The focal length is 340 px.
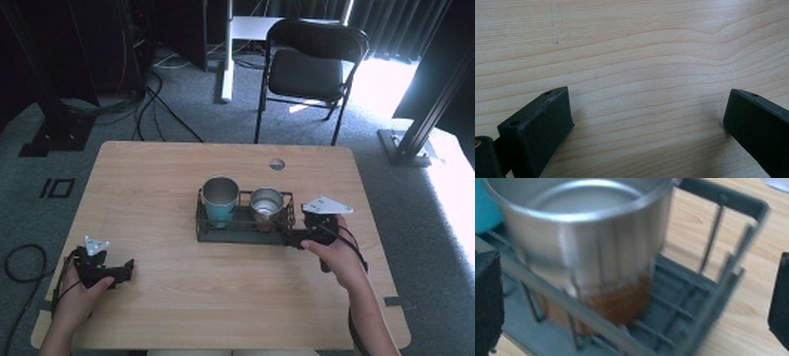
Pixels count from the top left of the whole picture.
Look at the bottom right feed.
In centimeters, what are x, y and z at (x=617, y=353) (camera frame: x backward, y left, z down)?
(-19.4, 0.8, 4.9)

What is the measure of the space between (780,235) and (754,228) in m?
0.16

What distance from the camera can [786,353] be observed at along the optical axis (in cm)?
22.0

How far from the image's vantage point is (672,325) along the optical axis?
0.636ft

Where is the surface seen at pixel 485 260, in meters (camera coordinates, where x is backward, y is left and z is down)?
(-0.081, 0.037, -0.002)

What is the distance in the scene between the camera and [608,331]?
0.373 ft

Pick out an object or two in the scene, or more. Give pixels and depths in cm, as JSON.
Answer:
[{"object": "steel cup", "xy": [588, 215], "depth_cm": 11.5}]

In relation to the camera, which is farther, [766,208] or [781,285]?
[766,208]

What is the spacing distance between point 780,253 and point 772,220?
0.123ft

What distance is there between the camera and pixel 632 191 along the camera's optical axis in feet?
0.60

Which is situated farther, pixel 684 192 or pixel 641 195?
pixel 684 192

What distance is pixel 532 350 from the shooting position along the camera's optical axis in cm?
19.7

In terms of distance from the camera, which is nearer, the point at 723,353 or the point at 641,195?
the point at 641,195

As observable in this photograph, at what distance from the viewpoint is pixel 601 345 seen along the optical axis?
0.639ft

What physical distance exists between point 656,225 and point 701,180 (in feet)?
0.14

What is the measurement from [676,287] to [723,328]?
5.0 centimetres

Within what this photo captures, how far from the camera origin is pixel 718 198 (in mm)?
160

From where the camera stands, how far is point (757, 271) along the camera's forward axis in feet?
0.85
